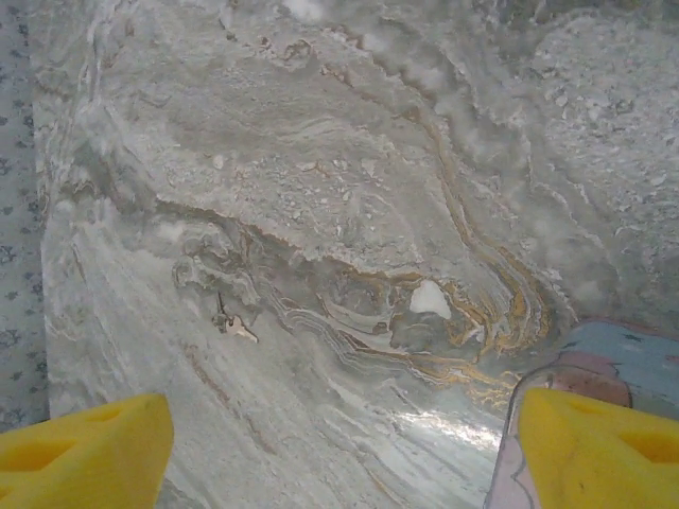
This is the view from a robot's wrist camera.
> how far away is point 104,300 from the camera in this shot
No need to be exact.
approximately 42 centimetres
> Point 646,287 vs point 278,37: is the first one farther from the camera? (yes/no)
no
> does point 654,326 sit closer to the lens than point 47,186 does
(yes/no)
yes
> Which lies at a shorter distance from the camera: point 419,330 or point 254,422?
point 419,330
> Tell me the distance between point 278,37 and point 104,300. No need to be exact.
approximately 32 centimetres
